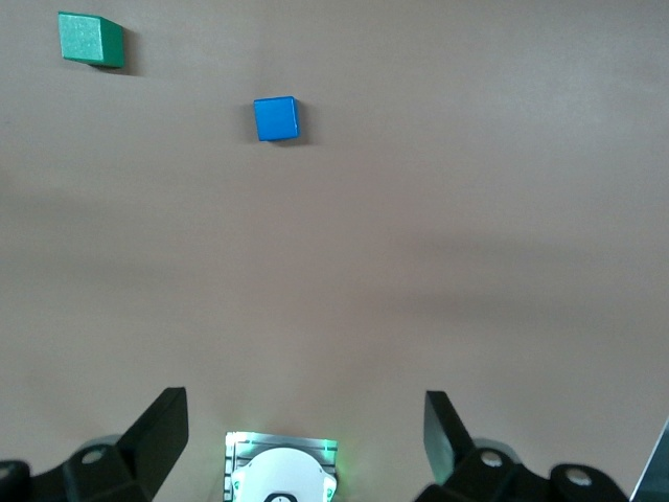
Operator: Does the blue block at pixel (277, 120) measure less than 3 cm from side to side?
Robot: No.
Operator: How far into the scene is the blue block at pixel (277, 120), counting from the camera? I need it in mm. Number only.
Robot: 499
